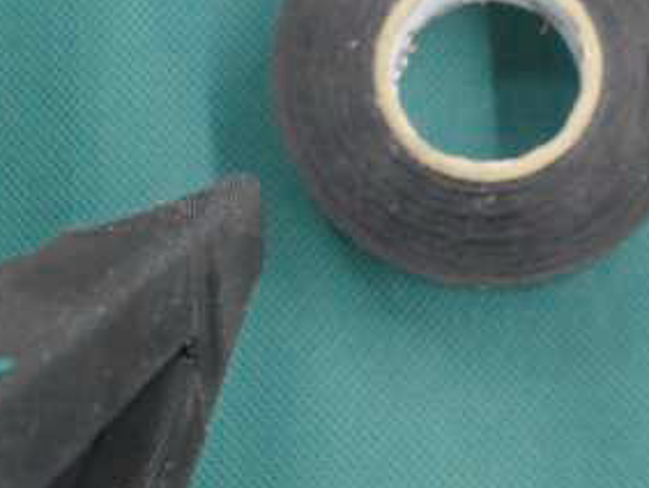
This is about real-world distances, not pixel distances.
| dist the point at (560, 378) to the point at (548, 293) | 0.6 inches |
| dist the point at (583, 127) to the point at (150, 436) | 4.3 inches |
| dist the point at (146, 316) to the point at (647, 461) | 5.1 inches |
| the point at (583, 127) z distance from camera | 9.0 inches |
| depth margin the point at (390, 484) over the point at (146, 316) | 4.3 inches |
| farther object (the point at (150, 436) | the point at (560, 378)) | The point at (560, 378) |
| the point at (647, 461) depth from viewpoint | 9.4 inches |
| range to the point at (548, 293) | 9.6 inches |
